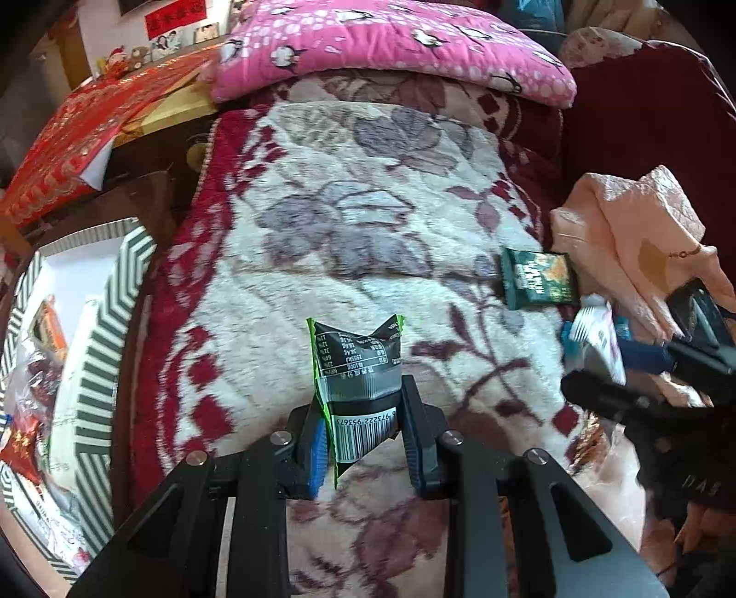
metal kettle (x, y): Not visible
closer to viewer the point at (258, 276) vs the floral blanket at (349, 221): The point at (258, 276)
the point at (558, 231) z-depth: 0.247m
